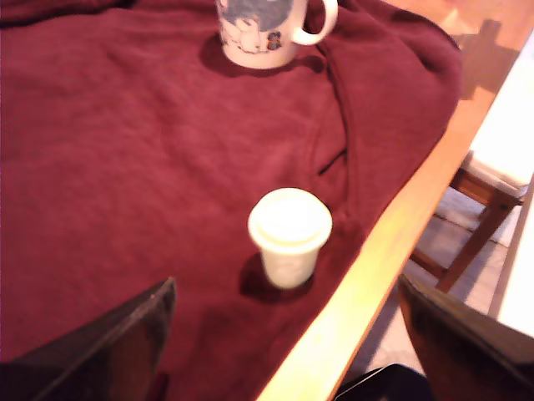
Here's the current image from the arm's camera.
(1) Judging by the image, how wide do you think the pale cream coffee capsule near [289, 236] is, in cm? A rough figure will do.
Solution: approx. 3 centimetres
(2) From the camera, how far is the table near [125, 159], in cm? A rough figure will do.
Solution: approx. 25 centimetres
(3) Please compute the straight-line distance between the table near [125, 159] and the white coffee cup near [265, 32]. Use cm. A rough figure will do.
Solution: approx. 15 centimetres
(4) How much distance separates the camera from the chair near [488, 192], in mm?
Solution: approx. 689 millimetres
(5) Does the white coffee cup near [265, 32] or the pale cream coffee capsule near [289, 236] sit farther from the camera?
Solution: the white coffee cup
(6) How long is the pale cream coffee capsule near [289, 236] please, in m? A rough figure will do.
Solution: approx. 0.05 metres
